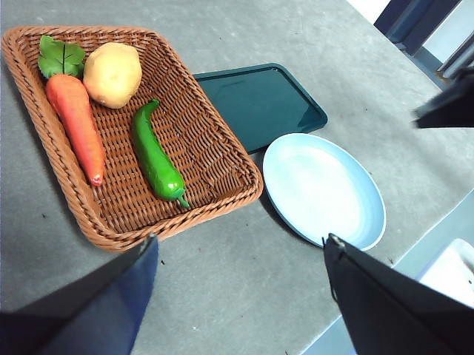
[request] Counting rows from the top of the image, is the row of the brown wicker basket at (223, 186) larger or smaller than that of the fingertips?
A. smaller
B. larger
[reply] A.
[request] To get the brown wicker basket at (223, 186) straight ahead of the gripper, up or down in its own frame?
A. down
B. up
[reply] A.
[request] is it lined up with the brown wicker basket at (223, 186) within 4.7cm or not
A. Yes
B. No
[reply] B.
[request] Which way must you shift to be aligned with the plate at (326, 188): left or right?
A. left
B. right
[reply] B.
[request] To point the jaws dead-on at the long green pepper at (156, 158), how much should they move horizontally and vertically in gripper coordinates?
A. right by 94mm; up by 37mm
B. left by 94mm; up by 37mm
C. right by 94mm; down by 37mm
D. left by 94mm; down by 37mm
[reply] D.
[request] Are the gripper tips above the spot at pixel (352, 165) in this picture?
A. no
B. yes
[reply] A.
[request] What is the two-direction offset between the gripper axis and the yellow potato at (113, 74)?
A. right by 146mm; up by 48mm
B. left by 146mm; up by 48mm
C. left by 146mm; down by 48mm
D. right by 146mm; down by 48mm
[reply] B.
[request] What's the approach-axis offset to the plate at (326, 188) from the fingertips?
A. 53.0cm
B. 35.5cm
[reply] B.
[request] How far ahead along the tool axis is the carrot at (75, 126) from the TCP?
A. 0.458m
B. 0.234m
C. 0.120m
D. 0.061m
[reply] B.
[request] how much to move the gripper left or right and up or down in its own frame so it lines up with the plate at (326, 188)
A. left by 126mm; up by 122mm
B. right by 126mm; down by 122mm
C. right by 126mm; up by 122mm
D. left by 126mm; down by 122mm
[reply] B.
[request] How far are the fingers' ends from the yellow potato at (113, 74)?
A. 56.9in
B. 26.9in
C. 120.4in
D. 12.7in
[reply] D.
